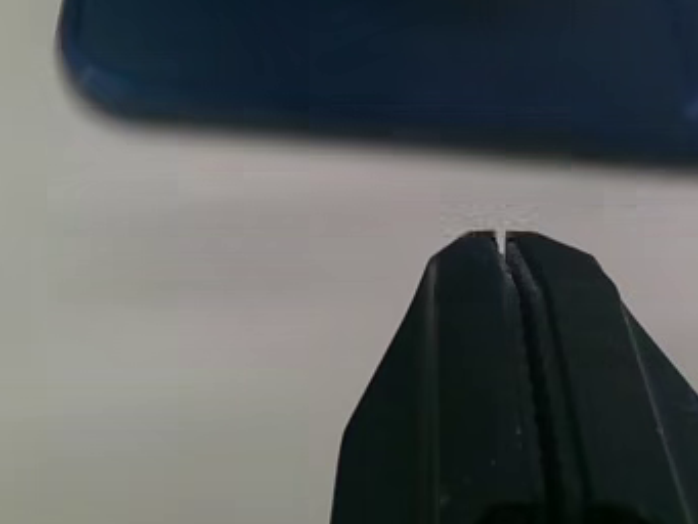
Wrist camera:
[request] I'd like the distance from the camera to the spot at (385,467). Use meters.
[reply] Somewhere near 0.063 m.
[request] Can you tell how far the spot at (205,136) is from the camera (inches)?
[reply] Depth: 5.6 in.
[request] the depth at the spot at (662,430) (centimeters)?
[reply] I'd estimate 6.3 cm.
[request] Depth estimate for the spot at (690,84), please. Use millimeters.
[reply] 161 mm or so.
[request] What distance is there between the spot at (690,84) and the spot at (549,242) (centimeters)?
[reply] About 9.9 cm, straight-line.
